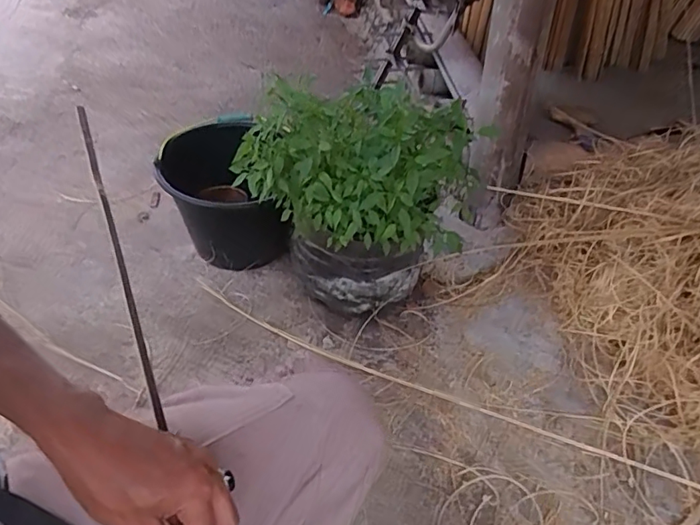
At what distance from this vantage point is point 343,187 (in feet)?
2.417

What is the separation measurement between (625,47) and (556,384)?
47.07 inches

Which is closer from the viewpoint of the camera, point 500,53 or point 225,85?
point 500,53

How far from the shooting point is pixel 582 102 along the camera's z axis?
3.474ft

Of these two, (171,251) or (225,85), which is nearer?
(171,251)

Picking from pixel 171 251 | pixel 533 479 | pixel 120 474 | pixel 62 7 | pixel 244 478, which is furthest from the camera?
pixel 62 7

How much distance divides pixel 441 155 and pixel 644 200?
385 millimetres

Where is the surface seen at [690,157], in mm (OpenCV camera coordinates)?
(592, -184, 917)

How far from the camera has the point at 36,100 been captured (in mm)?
1449

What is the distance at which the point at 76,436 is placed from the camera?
13.46 inches

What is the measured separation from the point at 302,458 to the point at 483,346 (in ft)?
1.676

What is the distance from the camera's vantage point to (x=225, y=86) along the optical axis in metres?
1.600

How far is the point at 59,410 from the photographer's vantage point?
1.134 feet

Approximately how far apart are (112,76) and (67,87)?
0.435 feet

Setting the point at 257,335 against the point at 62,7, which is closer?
the point at 257,335

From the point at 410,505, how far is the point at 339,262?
37.5 cm

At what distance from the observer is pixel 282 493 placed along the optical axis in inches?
18.70

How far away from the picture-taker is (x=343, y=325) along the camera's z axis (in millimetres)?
955

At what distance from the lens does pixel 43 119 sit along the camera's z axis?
1.357m

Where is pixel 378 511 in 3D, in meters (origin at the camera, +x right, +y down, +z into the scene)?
(0.038, 0.338, 0.715)

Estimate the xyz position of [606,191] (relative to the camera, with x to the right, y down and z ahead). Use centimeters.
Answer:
(44.0, -12.1, 90.4)

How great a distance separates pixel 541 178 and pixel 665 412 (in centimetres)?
44.5

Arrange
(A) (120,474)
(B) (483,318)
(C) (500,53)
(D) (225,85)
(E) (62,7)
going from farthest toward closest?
(E) (62,7)
(D) (225,85)
(B) (483,318)
(C) (500,53)
(A) (120,474)
